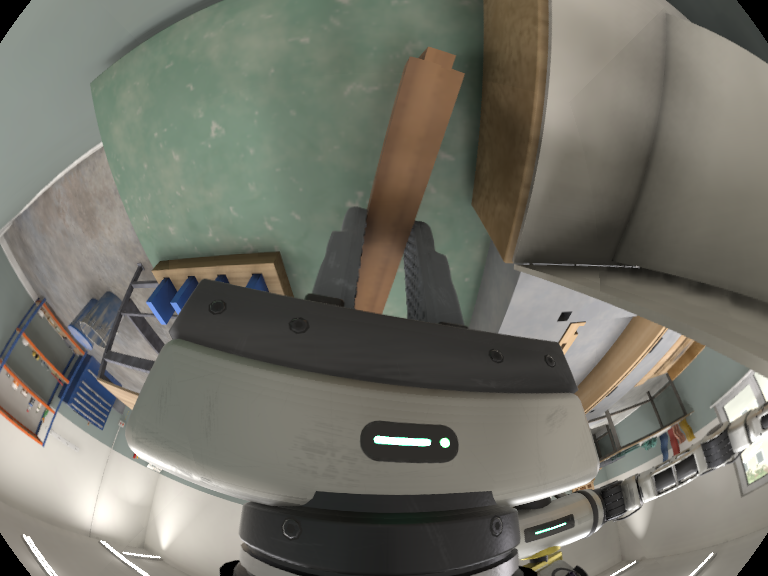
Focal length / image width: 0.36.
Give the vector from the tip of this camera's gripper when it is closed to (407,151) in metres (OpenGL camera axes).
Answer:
(0.009, 0.029, 0.036)

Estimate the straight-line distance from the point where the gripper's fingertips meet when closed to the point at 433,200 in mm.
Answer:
90

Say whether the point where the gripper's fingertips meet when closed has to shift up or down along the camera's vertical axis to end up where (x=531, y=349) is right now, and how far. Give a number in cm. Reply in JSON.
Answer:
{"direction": "down", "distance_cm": 5.1}

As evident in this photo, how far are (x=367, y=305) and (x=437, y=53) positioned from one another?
0.485 ft

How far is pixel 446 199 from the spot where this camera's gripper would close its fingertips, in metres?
0.095

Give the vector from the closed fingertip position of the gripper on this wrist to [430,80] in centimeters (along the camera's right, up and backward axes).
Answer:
(1.8, 5.4, 5.8)

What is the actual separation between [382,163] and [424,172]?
2.0cm

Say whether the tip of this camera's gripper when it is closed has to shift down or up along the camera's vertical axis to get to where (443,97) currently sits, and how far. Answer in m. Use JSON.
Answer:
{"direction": "up", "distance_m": 0.049}

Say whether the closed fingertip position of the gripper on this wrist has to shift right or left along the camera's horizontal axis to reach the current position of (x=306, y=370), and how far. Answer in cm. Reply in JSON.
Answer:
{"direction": "left", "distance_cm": 1.7}

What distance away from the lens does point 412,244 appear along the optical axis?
131 mm

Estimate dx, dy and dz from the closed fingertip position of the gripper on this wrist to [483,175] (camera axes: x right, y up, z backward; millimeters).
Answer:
(71, 50, -30)

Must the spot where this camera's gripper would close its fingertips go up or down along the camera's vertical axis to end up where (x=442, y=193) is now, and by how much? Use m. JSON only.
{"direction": "up", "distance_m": 0.046}

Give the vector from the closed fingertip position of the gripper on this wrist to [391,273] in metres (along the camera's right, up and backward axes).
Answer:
(0.003, -0.024, -0.011)

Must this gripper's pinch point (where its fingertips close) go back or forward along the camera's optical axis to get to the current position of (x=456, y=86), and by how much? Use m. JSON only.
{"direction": "back", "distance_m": 0.058}

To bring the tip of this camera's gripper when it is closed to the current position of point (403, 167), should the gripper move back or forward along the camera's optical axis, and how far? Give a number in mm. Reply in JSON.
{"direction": "back", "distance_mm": 31}

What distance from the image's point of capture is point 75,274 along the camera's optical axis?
130.0cm

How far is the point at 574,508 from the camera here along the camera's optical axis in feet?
1.115

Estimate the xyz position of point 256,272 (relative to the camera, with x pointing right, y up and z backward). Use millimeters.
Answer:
(-123, 15, -246)

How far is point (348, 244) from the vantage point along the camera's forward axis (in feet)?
0.360
